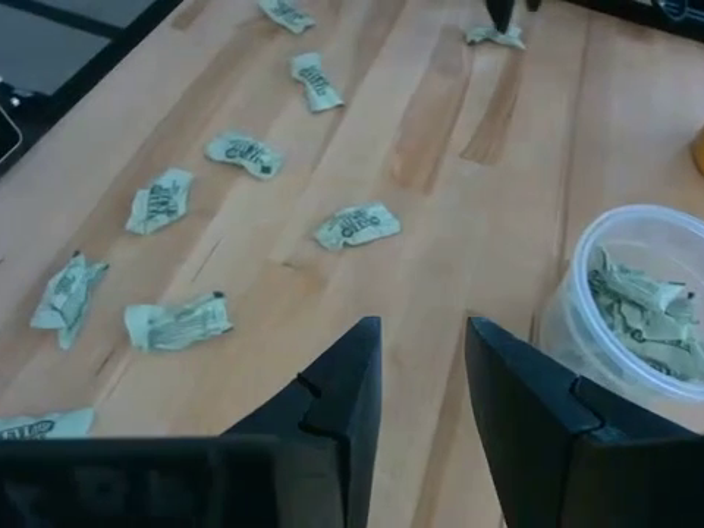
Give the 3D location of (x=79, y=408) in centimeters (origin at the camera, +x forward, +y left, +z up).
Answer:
(25.9, 14.1, -7.5)

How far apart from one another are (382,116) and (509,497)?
13.62 inches

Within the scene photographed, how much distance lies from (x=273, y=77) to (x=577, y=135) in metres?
0.26

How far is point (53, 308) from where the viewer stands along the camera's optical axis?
0.902 feet

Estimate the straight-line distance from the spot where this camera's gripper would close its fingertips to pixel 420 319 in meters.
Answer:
0.19

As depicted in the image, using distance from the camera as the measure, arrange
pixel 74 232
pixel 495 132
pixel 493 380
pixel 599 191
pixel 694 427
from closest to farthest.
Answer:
pixel 493 380
pixel 694 427
pixel 74 232
pixel 599 191
pixel 495 132

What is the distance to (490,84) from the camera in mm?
419

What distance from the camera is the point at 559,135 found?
0.39 metres

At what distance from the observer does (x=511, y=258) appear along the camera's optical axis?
325 millimetres

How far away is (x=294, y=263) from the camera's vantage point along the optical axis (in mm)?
312

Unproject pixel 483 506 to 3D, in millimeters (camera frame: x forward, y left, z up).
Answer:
(245, -69, -127)

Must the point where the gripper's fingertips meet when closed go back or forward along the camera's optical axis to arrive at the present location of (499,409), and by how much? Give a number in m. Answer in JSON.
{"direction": "back", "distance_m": 0.026}

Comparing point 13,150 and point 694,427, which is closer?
point 694,427

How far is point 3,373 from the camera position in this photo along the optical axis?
0.873 ft

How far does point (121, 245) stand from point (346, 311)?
14.7 centimetres

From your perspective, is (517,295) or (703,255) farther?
(517,295)

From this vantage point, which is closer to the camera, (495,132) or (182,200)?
(182,200)

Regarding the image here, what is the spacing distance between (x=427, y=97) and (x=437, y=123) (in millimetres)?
31

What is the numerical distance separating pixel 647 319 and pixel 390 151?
0.22 metres

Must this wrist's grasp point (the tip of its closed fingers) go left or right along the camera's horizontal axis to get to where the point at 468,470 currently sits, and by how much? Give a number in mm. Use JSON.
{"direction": "right", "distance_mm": 44}

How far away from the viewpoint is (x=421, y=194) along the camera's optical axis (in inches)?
13.71

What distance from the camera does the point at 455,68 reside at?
1.402ft

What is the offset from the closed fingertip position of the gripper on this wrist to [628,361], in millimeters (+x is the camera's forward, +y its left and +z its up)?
(91, -102, -25)

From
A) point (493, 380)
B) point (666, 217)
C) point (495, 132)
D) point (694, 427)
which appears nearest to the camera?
point (493, 380)

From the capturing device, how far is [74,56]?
395 mm

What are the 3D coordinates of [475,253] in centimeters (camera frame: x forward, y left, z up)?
(32.5, -8.6, 0.8)

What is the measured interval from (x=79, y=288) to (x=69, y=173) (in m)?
0.10
